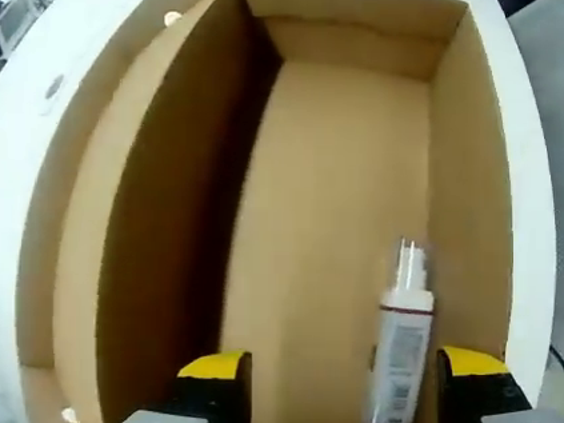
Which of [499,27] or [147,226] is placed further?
[499,27]

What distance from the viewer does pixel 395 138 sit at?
0.18 metres

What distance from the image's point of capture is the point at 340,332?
15.5 centimetres

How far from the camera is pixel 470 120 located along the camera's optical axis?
0.12 meters

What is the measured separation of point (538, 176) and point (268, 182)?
8.83 inches

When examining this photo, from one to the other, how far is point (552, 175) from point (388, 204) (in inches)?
8.06

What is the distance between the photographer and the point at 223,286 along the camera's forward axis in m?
0.17

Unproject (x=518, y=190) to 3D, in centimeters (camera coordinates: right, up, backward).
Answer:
(18.4, 2.1, -16.5)

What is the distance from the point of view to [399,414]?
11.2 centimetres

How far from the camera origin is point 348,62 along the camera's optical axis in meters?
0.20

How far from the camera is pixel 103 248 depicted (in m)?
0.10

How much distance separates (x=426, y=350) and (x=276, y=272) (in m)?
0.10

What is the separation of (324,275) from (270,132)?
0.347 ft

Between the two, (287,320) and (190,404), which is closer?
(190,404)

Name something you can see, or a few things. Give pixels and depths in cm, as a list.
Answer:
- shoe box (175, 176): 14.0 cm
- spray bottle (399, 350): 12.3 cm

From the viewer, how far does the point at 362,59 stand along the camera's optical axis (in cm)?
19.4

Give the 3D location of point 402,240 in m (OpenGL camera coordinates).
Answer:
(0.067, -0.016, -0.147)

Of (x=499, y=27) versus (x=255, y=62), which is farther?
(x=499, y=27)
